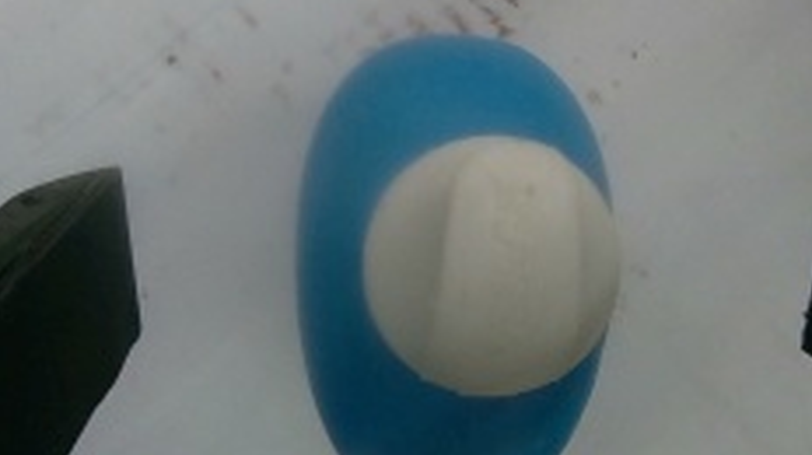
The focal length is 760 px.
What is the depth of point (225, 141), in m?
0.274
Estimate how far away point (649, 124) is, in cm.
28.5
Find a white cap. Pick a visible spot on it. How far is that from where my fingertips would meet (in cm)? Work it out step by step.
Where the fingertips would meet: at (461, 195), depth ≈ 11.2 cm
White cap: at (491, 239), depth ≈ 8.4 cm
Forward = object depth - fingertip depth = 8.4 - 11.2 = -2.8 cm
Right of the fingertips ≈ 0.1 cm
Down from the fingertips ≈ 0.3 cm
Distance = √(forward² + right² + down²) = √((-2.8)² + 0.1² + 0.3²) = 2.8 cm
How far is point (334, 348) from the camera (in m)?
0.114
